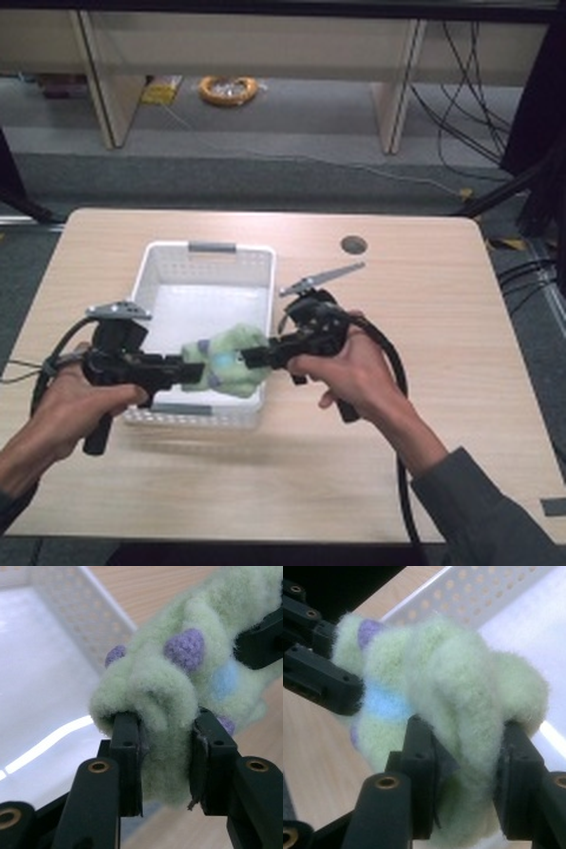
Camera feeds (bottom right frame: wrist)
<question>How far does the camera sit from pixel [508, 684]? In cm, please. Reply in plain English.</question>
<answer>Pixel [508, 684] has a depth from the camera of 9.1 centimeters.</answer>
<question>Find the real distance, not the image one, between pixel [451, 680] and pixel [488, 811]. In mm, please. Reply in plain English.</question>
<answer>The Euclidean distance from pixel [451, 680] to pixel [488, 811] measures 41 millimeters.</answer>
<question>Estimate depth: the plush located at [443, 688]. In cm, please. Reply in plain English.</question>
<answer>From the lens, the plush located at [443, 688] is about 7.9 centimeters away.</answer>
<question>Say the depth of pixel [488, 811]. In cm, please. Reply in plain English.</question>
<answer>The depth of pixel [488, 811] is 8.7 centimeters.</answer>
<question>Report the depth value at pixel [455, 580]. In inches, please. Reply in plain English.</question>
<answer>Measured from the camera, pixel [455, 580] is 11.3 inches away.</answer>
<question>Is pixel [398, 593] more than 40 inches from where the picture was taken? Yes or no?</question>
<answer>No.</answer>
